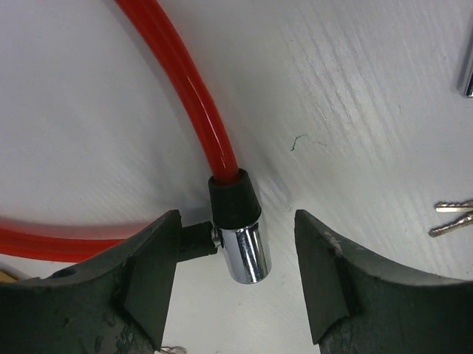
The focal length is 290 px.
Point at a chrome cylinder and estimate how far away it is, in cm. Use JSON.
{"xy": [245, 246], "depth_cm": 14.2}
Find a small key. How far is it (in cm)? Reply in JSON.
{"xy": [459, 224], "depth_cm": 16.5}
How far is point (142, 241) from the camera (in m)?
0.10
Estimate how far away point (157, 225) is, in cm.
11.7
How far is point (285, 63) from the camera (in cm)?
12.3
